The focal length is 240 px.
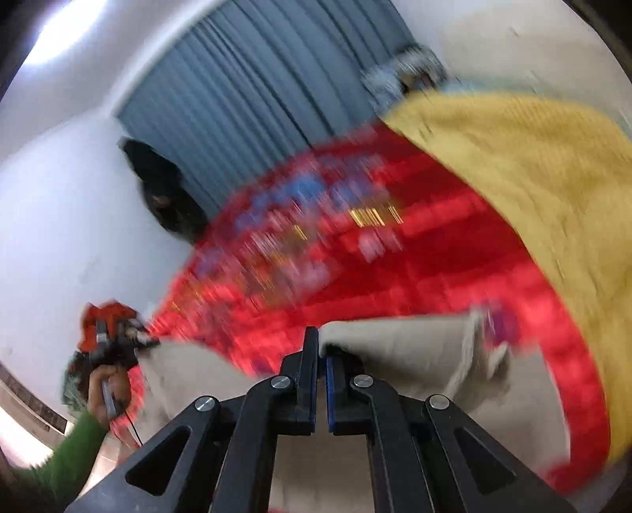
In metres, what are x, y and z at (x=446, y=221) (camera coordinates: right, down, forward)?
(0.260, -0.096, 0.435)

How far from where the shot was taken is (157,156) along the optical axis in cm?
191.1

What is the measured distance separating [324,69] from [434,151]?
63.62 inches

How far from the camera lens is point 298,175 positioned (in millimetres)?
1177

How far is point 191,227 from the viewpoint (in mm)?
2293

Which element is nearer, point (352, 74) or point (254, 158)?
point (352, 74)

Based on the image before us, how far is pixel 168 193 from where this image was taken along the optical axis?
78.64 inches

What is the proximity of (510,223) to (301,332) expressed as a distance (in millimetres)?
450

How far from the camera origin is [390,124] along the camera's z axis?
108.1 cm

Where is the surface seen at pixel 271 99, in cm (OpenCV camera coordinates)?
(-42.7, -152.4, 174.8)

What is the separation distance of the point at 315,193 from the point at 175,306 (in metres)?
0.70

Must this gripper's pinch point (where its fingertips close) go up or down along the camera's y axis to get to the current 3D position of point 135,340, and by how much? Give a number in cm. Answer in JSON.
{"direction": "down", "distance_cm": 10.6}

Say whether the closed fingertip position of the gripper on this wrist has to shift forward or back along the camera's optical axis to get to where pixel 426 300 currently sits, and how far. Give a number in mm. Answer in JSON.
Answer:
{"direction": "forward", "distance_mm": 220}

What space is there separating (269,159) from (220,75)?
40.37 inches

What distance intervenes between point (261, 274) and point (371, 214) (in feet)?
1.12

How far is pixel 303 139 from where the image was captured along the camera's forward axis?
200.1 cm

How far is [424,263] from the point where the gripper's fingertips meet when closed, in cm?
33.6

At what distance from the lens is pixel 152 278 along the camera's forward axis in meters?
2.03

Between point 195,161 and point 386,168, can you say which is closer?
point 386,168

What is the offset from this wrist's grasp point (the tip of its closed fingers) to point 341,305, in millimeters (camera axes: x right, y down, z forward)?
(42, 30, 313)

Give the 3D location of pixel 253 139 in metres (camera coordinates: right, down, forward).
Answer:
(-0.619, -1.239, 2.007)

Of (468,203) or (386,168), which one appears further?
(386,168)

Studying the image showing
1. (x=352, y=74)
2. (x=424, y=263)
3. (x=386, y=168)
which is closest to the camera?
(x=424, y=263)

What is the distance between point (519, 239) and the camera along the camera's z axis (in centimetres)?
30.5

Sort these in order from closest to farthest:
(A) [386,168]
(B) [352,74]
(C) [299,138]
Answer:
1. (A) [386,168]
2. (B) [352,74]
3. (C) [299,138]

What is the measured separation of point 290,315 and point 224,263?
0.48 m

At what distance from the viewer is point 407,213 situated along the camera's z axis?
526 mm
